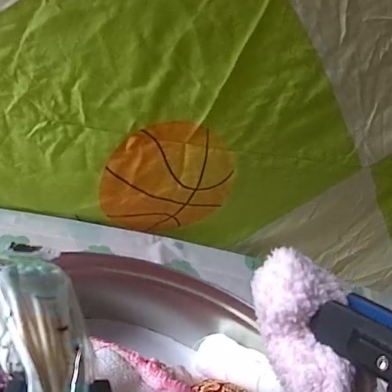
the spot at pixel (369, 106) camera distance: 45 centimeters
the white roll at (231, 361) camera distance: 25 centimeters
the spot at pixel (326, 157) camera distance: 47 centimeters
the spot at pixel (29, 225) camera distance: 41 centimeters
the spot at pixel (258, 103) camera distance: 42 centimeters
